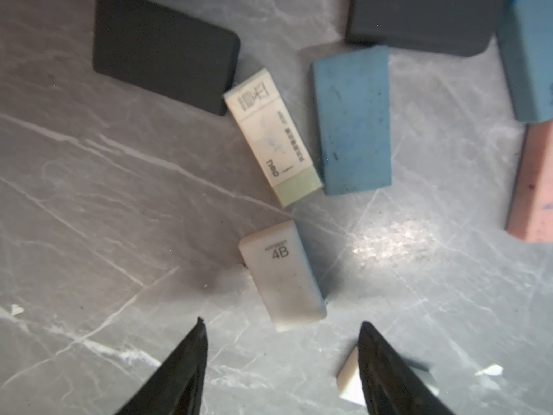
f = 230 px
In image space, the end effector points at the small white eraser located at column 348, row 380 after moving down.
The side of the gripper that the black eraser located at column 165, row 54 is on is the left.
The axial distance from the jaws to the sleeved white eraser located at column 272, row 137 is 19 millimeters.
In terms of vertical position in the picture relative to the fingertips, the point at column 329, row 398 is further down.
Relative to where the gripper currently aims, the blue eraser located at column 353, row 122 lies 24 millimeters to the right and 75 millimeters up.
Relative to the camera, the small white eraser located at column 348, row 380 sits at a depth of 114 millimeters.
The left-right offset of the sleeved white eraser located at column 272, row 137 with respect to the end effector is 4 millimeters to the left.
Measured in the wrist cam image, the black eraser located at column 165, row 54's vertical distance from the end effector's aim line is 95 millimeters up.
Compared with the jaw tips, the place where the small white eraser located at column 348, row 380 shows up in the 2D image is lower.
